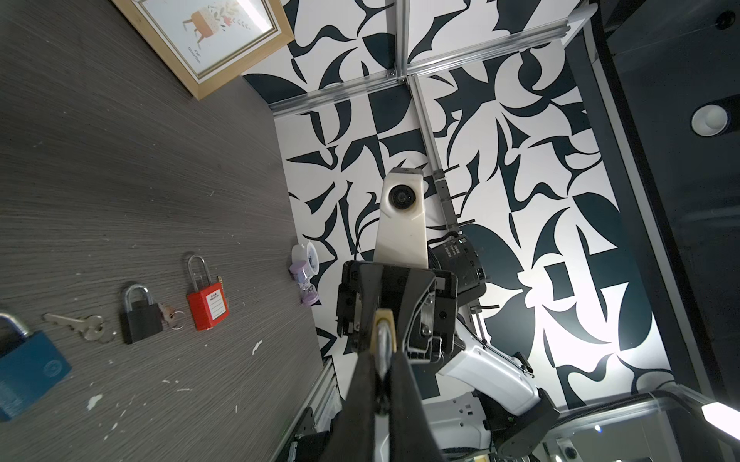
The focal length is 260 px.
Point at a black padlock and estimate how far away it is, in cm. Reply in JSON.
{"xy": [140, 318], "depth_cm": 24.9}
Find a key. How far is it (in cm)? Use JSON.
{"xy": [88, 326], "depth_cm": 21.6}
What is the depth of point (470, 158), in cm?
78.7
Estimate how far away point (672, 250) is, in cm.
171.4
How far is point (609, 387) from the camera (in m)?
0.71
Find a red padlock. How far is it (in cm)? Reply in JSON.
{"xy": [209, 308], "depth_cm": 32.5}
